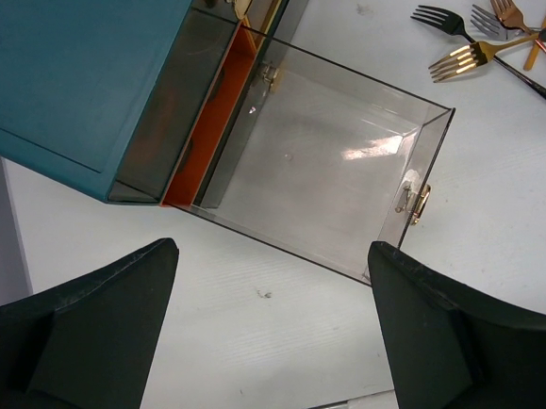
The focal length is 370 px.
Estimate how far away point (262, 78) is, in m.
0.40
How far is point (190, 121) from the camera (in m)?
0.28
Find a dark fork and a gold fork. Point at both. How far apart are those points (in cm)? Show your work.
Dark fork: pixel (443, 20), depth ≈ 42.1 cm
Gold fork: pixel (476, 54), depth ≈ 41.3 cm
Offset in the image plane ≈ 5.4 cm
Depth offset = 42.1 − 41.3 = 0.8 cm
Distance = √(offset in the image plane² + depth offset²) = √(5.4² + 0.8²) = 5.5 cm
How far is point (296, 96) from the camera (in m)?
0.44
